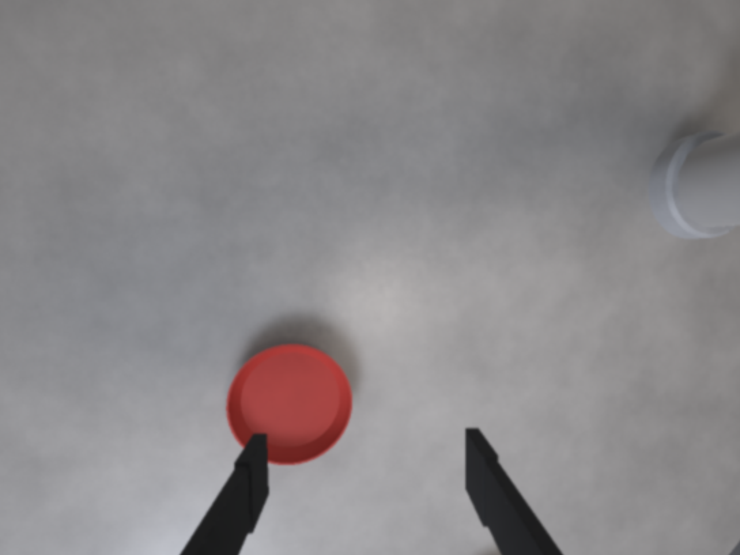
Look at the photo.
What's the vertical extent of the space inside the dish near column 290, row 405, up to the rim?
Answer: around 11 millimetres
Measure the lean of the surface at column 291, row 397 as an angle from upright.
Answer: around 90°
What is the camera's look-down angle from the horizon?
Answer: around 80°
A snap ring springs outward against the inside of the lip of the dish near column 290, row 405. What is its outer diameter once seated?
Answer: around 89 millimetres
